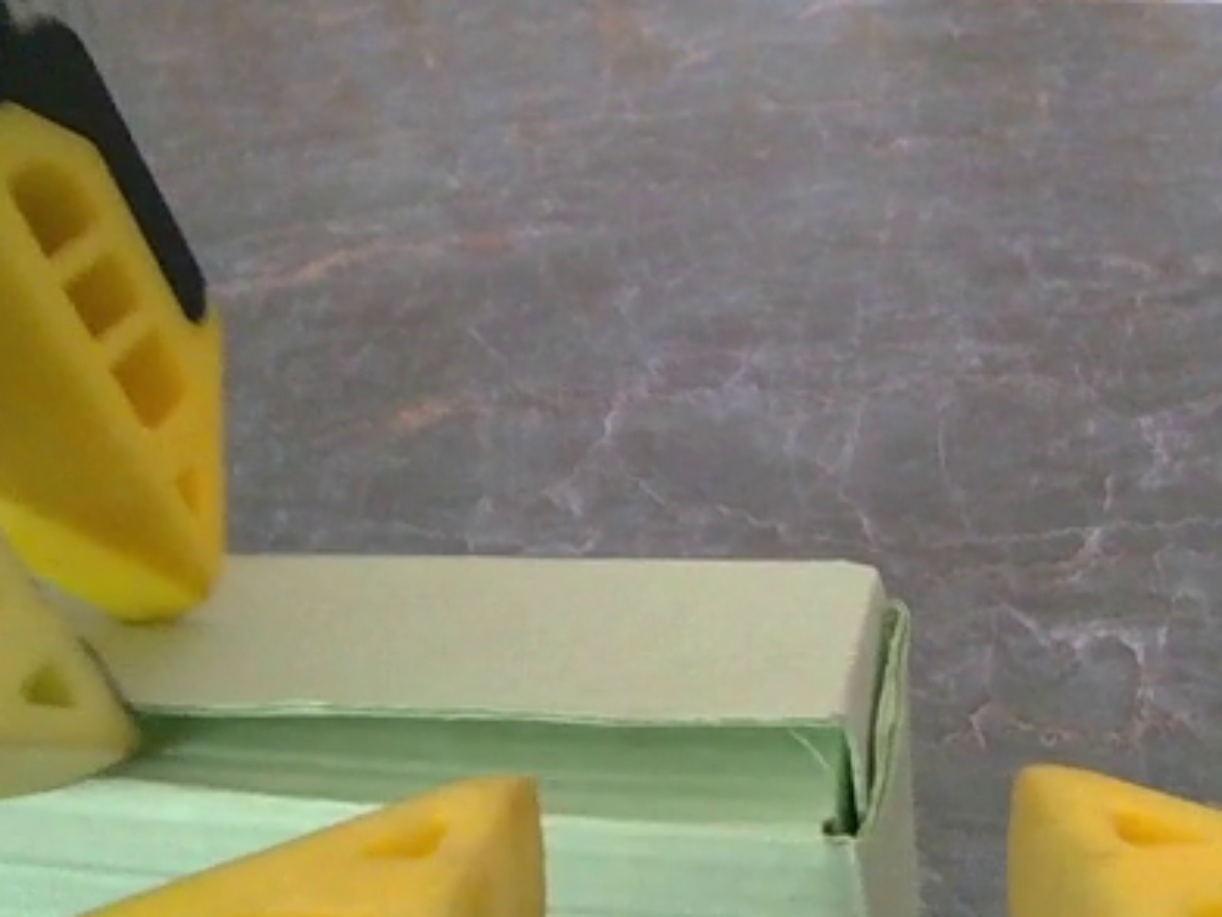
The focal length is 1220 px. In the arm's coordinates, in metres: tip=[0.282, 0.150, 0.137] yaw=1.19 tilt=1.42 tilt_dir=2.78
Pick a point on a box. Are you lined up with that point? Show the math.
Box: pixel (540, 644)
Spot straight below the gripper: below the picture
Offset right in the picture ≈ -0.027 m
Offset up in the picture ≈ 0.036 m
Picture right, in the arm's axes = (cos(yaw), sin(yaw)) = (cos(1.19), sin(1.19)) = (0.372, 0.928)
Picture up, in the arm's axes = (-sin(yaw), cos(yaw)) = (-0.928, 0.372)
Move = offset right × picture right + offset up × picture up = -0.027 × (0.372, 0.928) + 0.036 × (-0.928, 0.372) = (-0.043, -0.012) m
New position = tip + move = (0.282, 0.150) + (-0.043, -0.012) = (0.239, 0.138) m
Distance to move = √((-0.043)² + (-0.012)²) = 0.045 m
Lined up (within 0.02 m)? 0.045 ≥ 0.02, so no
